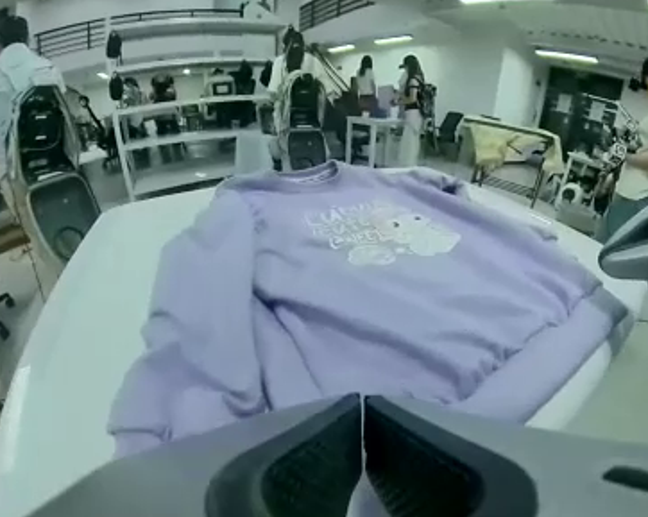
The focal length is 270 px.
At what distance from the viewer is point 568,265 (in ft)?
0.824

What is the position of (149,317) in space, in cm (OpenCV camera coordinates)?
(-15.6, 5.1, 22.1)

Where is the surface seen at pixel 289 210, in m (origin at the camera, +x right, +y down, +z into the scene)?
(-0.053, -0.073, 0.406)

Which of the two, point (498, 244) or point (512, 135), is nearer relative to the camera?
point (498, 244)

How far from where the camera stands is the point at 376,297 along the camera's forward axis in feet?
0.807

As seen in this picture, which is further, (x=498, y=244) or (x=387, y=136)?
(x=387, y=136)

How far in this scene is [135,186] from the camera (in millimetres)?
2760

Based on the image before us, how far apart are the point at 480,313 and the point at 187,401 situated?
24.8 centimetres

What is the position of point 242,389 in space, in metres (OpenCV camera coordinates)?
(-0.056, 0.087, 0.169)

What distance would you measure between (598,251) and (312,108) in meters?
2.027

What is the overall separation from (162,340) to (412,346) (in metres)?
0.199

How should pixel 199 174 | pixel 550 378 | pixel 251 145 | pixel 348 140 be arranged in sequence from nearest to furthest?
pixel 550 378 → pixel 251 145 → pixel 199 174 → pixel 348 140

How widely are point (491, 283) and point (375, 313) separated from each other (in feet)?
0.463

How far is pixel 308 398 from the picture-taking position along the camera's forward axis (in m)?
0.163

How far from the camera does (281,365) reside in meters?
0.186

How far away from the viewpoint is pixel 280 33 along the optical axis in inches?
108.31

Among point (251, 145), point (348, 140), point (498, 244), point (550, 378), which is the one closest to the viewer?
point (550, 378)

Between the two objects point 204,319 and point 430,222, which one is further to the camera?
point 430,222

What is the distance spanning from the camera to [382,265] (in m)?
0.293

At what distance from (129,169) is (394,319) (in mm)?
3643

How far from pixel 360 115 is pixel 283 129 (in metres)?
2.156

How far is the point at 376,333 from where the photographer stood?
20.6cm

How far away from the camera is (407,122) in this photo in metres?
3.214
